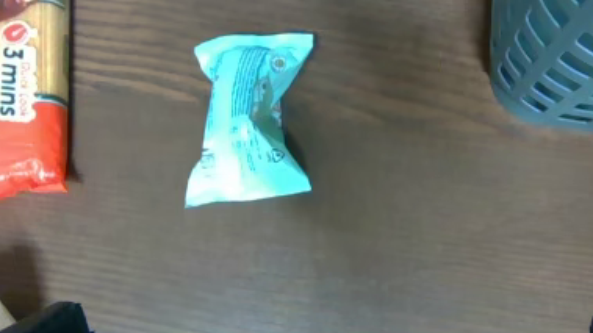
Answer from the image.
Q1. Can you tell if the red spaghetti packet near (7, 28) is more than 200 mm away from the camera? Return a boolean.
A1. True

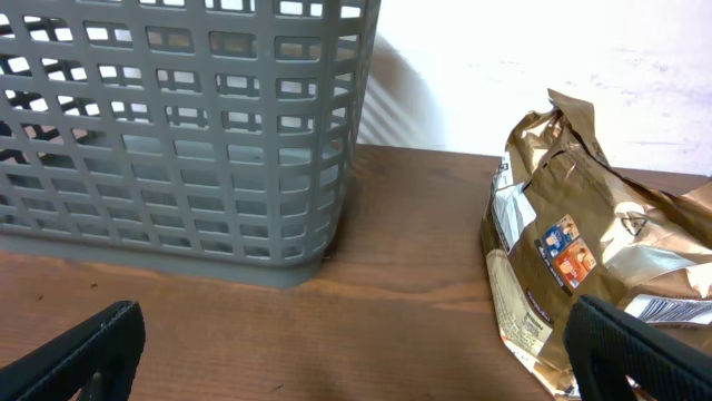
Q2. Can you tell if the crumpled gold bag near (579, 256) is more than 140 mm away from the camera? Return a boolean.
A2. True

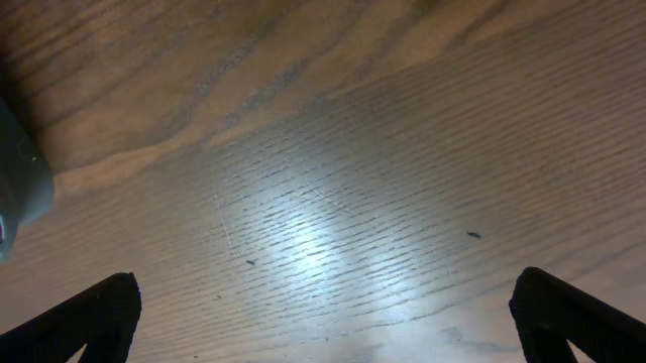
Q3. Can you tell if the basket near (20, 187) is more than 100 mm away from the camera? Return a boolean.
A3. True

